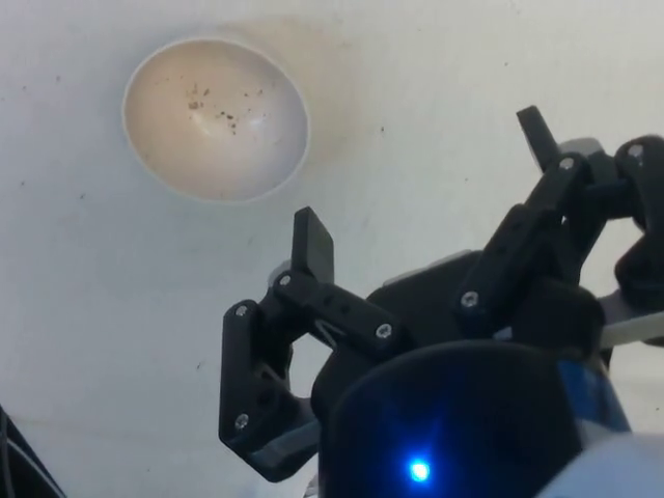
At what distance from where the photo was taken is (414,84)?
1.467 feet

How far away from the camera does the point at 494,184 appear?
0.505 metres

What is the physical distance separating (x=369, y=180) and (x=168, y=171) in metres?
0.156

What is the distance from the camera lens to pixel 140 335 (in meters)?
0.614

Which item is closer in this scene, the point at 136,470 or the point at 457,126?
the point at 457,126

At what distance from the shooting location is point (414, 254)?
0.553m

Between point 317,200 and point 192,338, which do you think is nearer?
point 317,200

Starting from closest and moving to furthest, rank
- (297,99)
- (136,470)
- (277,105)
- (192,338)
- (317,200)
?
(297,99)
(277,105)
(317,200)
(192,338)
(136,470)

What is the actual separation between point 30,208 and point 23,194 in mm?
14

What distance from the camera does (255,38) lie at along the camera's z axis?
16.66 inches

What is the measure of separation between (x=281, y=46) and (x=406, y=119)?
10.5 centimetres

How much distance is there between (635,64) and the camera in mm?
441

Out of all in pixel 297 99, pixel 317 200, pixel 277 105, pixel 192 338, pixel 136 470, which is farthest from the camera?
pixel 136 470

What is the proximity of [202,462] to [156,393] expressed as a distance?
14.0 centimetres

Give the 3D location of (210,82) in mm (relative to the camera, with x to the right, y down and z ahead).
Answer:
(-86, -123, 439)

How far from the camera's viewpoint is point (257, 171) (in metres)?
0.452

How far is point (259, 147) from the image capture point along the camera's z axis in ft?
1.513

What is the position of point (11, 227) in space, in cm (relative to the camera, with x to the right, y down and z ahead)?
(-26.4, -2.7, 52.3)

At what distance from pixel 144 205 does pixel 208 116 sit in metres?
0.103

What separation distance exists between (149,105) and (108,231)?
0.148 m

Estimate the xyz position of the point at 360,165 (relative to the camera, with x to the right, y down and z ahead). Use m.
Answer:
(0.021, -0.074, 0.491)

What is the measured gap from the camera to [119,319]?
1.962 feet

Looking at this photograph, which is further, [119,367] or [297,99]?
[119,367]
